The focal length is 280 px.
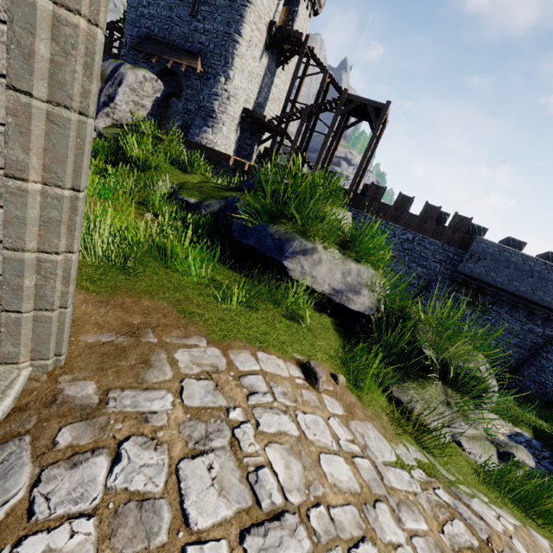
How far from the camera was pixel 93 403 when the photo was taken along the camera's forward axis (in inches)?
64.1

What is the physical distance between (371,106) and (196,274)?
65.3 ft

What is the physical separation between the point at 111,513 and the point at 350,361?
317 centimetres

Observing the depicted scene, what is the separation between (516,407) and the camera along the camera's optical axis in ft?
43.7

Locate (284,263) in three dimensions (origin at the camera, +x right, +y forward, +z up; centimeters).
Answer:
(12, 407, 20)

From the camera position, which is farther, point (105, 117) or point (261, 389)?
point (105, 117)

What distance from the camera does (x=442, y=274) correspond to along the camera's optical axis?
20.1 meters

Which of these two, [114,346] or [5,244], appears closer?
[5,244]

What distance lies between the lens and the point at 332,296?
14.5 feet

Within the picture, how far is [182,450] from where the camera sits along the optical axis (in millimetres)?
1569

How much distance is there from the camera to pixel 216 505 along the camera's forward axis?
54.6 inches

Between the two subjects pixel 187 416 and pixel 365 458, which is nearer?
pixel 187 416

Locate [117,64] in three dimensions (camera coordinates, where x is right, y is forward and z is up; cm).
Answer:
(-572, 998, 765)

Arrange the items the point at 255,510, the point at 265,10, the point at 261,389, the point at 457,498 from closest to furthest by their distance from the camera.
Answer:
the point at 255,510
the point at 261,389
the point at 457,498
the point at 265,10

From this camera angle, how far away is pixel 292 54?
22281mm

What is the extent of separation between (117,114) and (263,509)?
12067 millimetres

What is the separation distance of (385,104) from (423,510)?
69.9 ft

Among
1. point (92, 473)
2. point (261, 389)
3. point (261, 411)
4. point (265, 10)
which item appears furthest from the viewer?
point (265, 10)

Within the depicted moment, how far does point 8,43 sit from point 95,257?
2369 mm

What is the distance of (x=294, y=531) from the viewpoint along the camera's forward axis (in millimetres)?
1414

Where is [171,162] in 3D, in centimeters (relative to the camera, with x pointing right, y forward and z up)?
(-361, 950, 390)

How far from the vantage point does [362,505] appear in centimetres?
183

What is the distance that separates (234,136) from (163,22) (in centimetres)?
879
